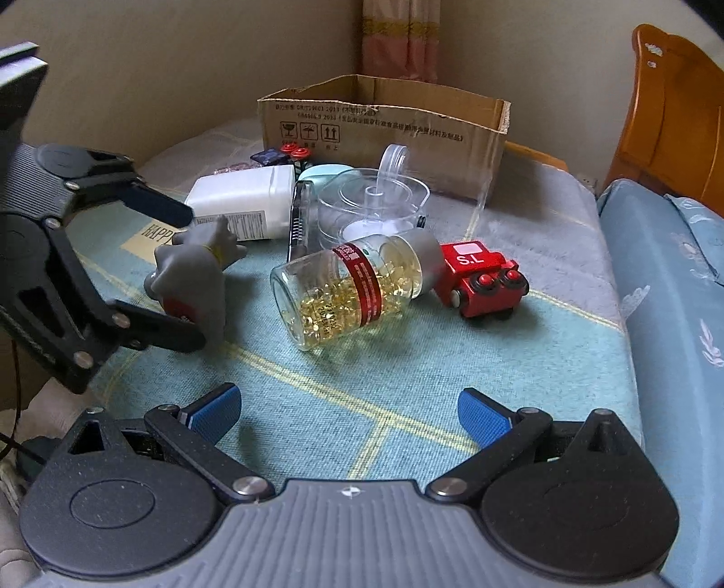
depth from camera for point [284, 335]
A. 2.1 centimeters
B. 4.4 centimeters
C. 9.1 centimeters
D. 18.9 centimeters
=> D
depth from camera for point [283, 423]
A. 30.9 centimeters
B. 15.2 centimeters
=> B
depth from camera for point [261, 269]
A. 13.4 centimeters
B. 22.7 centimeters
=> B
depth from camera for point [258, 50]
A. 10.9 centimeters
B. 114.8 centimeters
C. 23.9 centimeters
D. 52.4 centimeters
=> D
